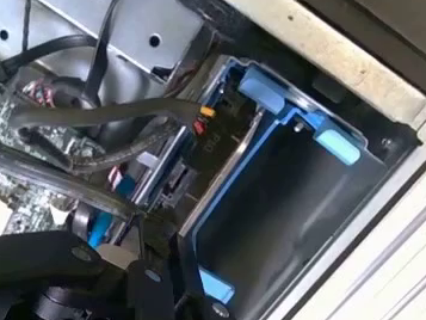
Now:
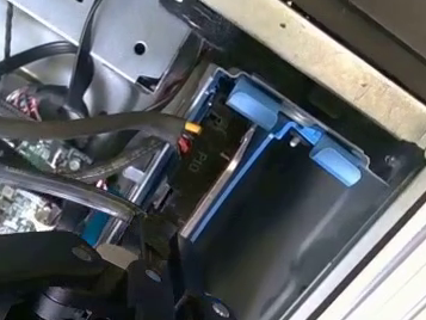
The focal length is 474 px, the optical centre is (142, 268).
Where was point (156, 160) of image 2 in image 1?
[171, 144]
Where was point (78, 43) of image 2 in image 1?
[97, 36]
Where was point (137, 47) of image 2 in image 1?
[152, 39]
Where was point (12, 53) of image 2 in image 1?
[29, 46]
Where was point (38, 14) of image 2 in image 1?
[61, 9]
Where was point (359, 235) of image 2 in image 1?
[358, 210]
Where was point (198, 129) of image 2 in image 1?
[212, 113]
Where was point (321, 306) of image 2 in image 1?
[323, 276]
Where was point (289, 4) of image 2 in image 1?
out of view
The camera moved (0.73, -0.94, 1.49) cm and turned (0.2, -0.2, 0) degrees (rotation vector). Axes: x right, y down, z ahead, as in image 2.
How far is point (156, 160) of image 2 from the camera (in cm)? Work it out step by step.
In image 1: (171, 144)
Lens distortion: small
With the camera's turn undone = (171, 144) rotated by (-0.2, 0.2, 0) degrees = (173, 146)
Shift in x = 173 - 156 = 17 px
Pixels from centre = 173 - 142 = 31 px
Depth = (focal length · move right - pixels from centre · move ahead) / shift = (474 · 0.73 - 31 · 1.49) / 17 = (346.02 - 46.19) / 17 = 299.83 / 17 = 17.6 cm
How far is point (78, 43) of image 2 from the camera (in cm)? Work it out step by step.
In image 1: (97, 36)
Lens distortion: small
With the camera's turn undone = (97, 36) rotated by (-0.2, 0.2, 0) degrees = (99, 38)
Shift in x = 99 - 78 = 21 px
Pixels from centre = 99 - 142 = -43 px
Depth = (focal length · move right - pixels from centre · move ahead) / shift = (474 · 0.73 - (-43) · 1.49) / 21 = (346.02 - (-64.07)) / 21 = 410.09 / 21 = 19.5 cm
